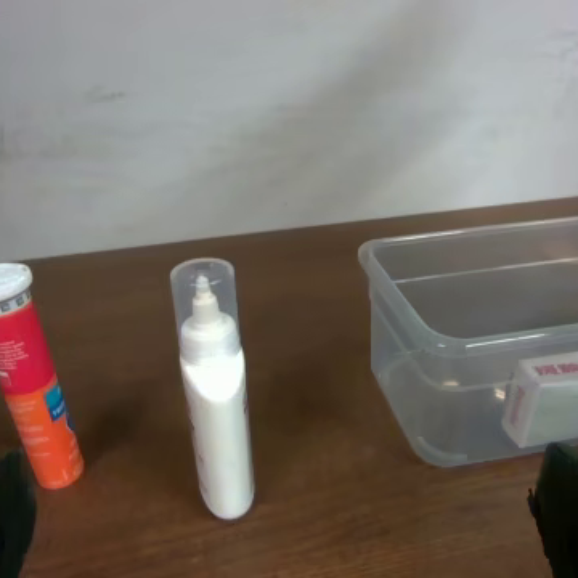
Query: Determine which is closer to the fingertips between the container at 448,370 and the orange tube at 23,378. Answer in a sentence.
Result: Pretty sure it's the container.
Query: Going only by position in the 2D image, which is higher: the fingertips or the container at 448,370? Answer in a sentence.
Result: In the 2D image, the container at 448,370 appears higher than the fingertips.
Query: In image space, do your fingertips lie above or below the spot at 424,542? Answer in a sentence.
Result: The fingertips appear above the spot at 424,542 in the image.
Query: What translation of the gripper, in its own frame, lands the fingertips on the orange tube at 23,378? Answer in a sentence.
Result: The gripper should go 5.5 inches left, 3.5 inches down and 6.0 inches forward.
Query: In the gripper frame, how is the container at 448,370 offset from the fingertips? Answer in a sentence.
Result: Measured from the fingertips in the gripper's frame, the container at 448,370 lies 3.3 inches right, 3.3 inches down and 6.0 inches forward.
